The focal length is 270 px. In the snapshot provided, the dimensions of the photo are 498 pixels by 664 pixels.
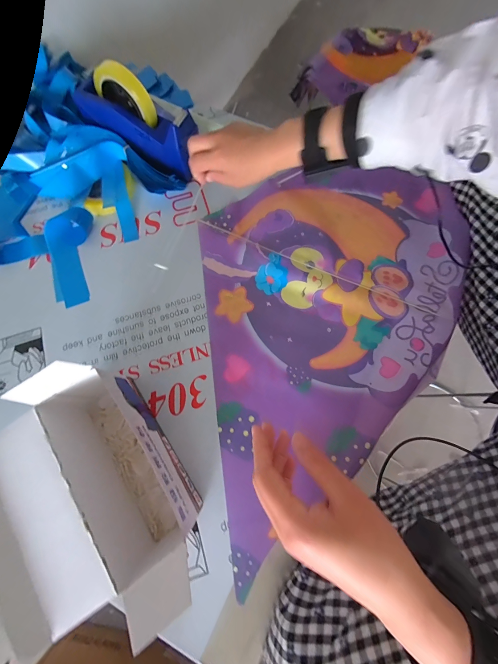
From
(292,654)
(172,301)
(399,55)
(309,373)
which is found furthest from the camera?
(399,55)

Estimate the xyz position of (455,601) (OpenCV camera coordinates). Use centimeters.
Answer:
(14.9, 19.5, 19.4)

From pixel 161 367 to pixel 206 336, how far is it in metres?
0.09

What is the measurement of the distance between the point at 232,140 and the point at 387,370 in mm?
393

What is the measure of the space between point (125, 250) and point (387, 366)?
47.8 cm

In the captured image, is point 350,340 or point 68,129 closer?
point 350,340

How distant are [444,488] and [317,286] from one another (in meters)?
0.32

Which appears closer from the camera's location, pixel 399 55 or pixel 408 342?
pixel 408 342

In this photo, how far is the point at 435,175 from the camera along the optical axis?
0.950ft

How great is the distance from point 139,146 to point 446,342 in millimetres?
618

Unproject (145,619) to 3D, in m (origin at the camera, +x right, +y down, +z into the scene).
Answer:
(-0.093, 0.259, 0.242)

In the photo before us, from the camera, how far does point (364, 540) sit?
17.7 cm

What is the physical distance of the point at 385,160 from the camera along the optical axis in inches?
11.72

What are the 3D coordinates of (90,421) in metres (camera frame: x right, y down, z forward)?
(-0.228, 0.128, 0.386)

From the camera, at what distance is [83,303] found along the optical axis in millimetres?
449

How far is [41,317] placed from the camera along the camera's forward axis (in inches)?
17.49

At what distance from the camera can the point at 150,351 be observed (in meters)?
0.43

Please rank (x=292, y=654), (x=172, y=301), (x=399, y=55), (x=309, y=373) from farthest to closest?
(x=399, y=55) → (x=172, y=301) → (x=309, y=373) → (x=292, y=654)

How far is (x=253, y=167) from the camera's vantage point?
36.5 centimetres

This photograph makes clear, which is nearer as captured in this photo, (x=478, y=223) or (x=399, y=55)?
(x=478, y=223)

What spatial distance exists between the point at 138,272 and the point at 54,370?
234mm

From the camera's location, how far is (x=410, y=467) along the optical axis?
0.80 m

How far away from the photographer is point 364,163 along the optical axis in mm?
308
